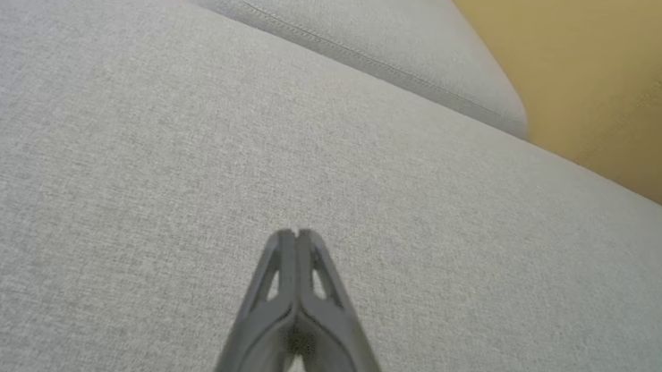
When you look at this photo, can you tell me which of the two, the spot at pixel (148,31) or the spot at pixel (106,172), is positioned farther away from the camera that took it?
The spot at pixel (148,31)

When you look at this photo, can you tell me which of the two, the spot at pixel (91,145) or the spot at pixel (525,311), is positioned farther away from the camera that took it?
The spot at pixel (525,311)

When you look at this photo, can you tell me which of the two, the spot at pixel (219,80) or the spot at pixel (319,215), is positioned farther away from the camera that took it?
The spot at pixel (219,80)

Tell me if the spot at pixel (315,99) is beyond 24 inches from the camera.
No

